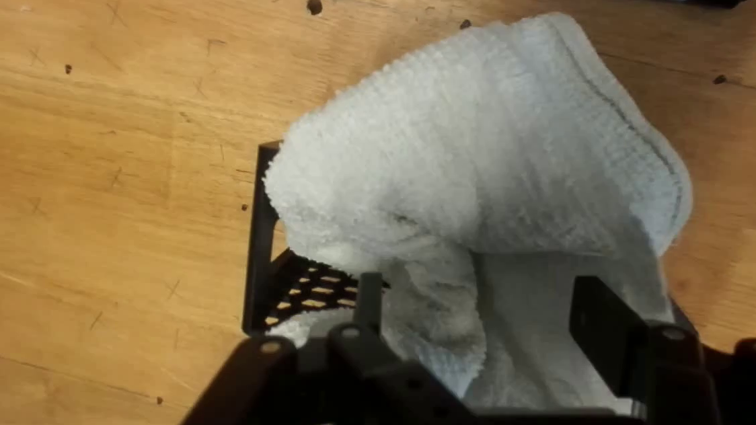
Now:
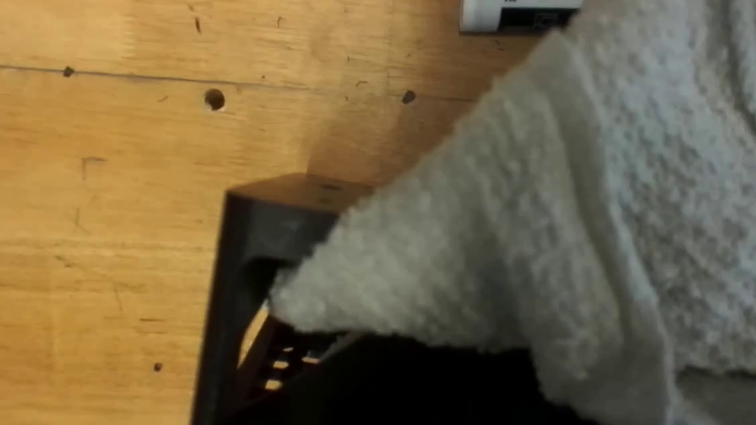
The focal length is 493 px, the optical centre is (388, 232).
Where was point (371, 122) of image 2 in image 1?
[432, 41]
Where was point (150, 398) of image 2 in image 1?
[236, 230]
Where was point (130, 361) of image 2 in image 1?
[224, 200]
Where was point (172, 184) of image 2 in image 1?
[273, 69]
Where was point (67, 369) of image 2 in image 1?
[178, 199]
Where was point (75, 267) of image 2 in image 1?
[193, 123]
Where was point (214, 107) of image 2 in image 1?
[313, 12]
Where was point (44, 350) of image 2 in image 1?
[163, 182]
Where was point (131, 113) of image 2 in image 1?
[249, 8]
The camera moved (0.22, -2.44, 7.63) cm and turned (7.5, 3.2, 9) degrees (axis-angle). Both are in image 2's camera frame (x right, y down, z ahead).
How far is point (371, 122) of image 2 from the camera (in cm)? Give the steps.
In image 1: (432, 41)
Lens distortion: small
Corrected for the turn = (432, 41) rotated by (-7.5, -3.2, -9) degrees = (379, 110)
Shift in y = 110 - 122 = -12 px
Pixels from centre = 110 - 232 = -122 px
Depth = (focal length × move down - pixels from centre × move ahead) / shift = (493 × (-2.44) - (-122) × 7.63) / (-12) = (-1202.92 - (-930.86)) / (-12) = -272.06 / (-12) = 22.7 cm
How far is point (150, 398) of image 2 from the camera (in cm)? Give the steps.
In image 1: (236, 230)
Lens distortion: small
Corrected for the turn = (236, 230) rotated by (-7.5, -3.2, -9) degrees = (210, 322)
Shift in y = 322 - 398 = -76 px
Pixels from centre = 322 - 232 = 90 px
Depth = (focal length × move down - pixels from centre × move ahead) / shift = (493 × (-2.44) - 90 × 7.63) / (-76) = (-1202.92 - 686.7) / (-76) = -1889.62 / (-76) = 24.9 cm
